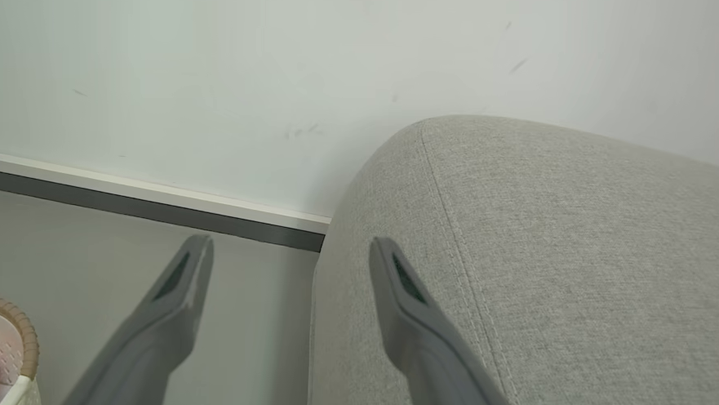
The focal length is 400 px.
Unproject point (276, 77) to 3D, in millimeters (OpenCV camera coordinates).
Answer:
(-100, -149, 470)

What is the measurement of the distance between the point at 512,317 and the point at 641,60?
43.2 cm

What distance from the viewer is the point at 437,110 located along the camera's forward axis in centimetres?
51.2

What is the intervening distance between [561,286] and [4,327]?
1.335 feet

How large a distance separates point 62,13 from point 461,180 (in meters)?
0.463

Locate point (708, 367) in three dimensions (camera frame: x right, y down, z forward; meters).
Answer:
(0.144, 0.068, 0.175)

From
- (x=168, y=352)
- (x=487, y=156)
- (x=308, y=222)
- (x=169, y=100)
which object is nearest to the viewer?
(x=168, y=352)

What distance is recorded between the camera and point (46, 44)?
0.420m

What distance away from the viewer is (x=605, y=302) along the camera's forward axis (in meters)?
0.199

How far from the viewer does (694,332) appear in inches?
7.43

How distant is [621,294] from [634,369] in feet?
0.133

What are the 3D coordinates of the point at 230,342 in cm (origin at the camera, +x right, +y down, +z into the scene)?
(-16.4, 17.8, 48.1)

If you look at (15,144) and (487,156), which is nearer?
(487,156)

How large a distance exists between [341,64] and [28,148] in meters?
0.456

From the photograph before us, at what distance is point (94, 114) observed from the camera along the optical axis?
18.83 inches

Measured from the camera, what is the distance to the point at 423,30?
17.79 inches

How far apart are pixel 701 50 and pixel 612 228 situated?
0.380 m

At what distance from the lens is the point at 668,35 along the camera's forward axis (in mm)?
470

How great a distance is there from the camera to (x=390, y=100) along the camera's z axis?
1.638ft

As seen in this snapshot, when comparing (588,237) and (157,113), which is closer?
(588,237)

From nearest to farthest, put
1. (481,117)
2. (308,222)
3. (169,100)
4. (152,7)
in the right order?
(481,117)
(152,7)
(169,100)
(308,222)

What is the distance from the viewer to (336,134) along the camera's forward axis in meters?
0.522
